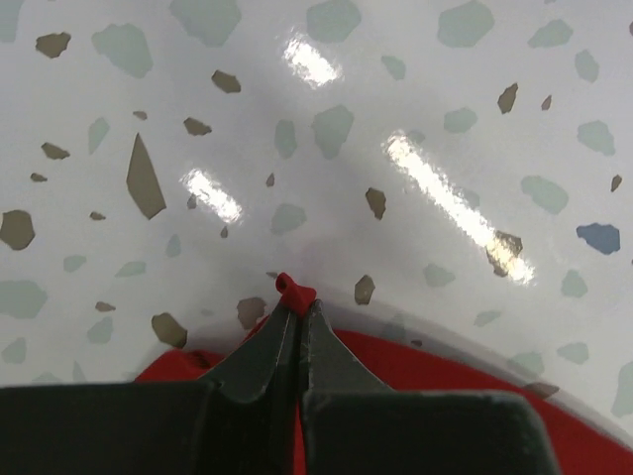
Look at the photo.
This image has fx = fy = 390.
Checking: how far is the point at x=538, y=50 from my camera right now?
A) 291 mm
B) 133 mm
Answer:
B
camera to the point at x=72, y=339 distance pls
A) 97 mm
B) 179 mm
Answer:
B
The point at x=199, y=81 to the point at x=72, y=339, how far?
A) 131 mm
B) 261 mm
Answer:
A
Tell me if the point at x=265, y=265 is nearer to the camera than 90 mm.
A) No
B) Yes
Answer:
A
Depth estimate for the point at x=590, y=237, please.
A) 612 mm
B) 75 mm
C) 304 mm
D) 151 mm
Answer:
D
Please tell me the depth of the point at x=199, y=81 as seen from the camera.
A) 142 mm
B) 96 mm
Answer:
A
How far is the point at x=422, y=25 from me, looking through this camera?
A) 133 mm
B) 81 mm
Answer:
A
